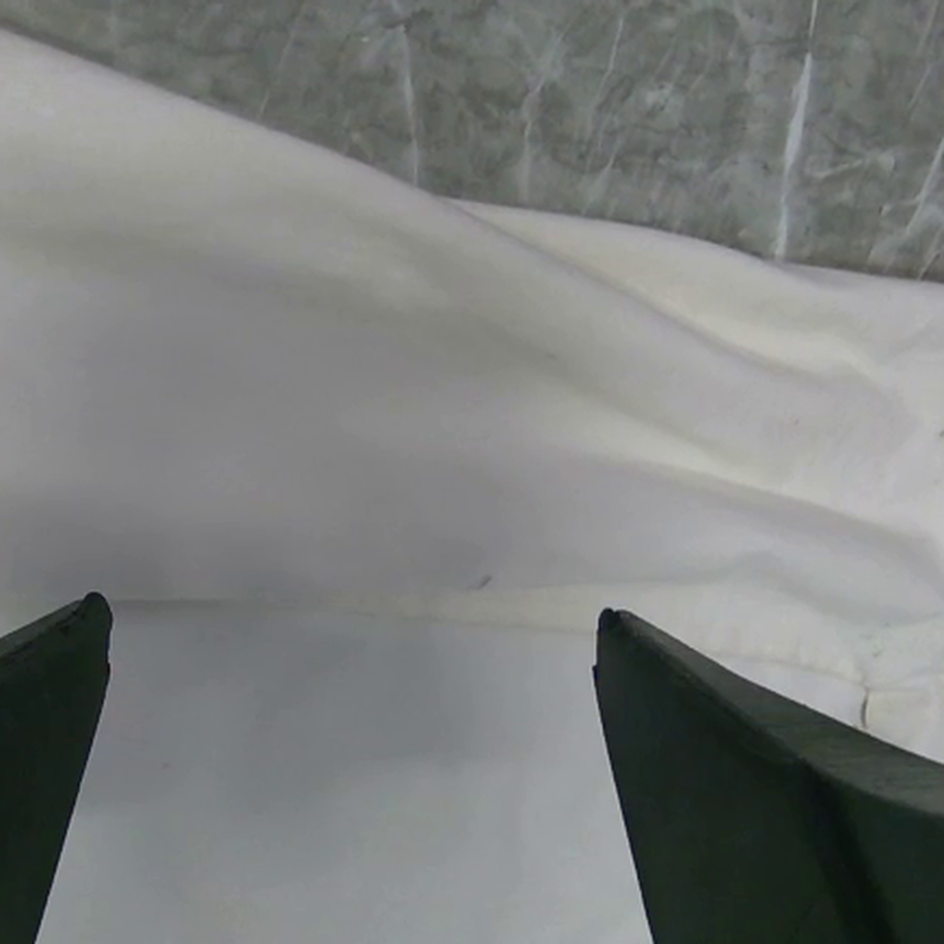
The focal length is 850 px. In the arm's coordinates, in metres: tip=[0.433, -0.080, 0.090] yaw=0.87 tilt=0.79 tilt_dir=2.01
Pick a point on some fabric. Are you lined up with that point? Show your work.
Fabric: at (52, 333)
Where the gripper would land if lowered straight down: (252, 545)
Offset right in the image ≈ -0.045 m
Offset up in the image ≈ 0.051 m
Image right, in the arm's axes = (cos(yaw), sin(yaw)) = (cos(0.87), sin(0.87)) = (0.645, 0.764)
Image up, in the arm's axes = (-sin(yaw), cos(yaw)) = (-0.764, 0.645)
Move = offset right × image right + offset up × image up = -0.045 × (0.645, 0.764) + 0.051 × (-0.764, 0.645) = (-0.068, -0.001) m
Goal = tip + move = (0.433, -0.080) + (-0.068, -0.001) = (0.365, -0.081) m
Distance to move = √((-0.068)² + (-0.001)²) = 0.068 m
Lined up (within 0.02 m)? 0.068 ≥ 0.02, so no
